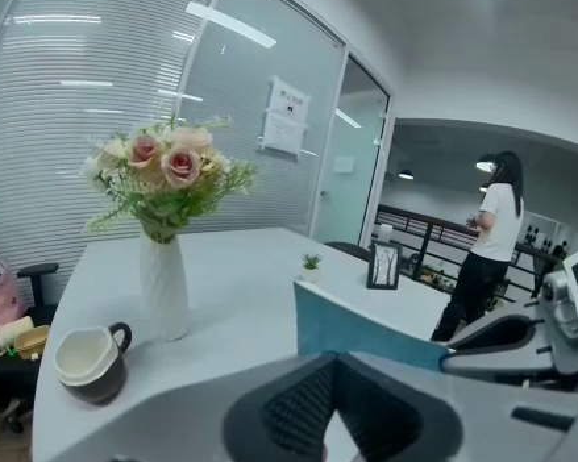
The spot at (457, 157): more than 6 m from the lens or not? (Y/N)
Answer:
N.
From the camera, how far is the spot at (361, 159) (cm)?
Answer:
208.2 cm.
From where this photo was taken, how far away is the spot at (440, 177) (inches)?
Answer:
146.8 in.
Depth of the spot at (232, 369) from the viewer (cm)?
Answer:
26.5 cm.
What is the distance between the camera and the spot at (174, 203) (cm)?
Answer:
22.2 cm.
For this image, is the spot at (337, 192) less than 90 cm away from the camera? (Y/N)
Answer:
N.
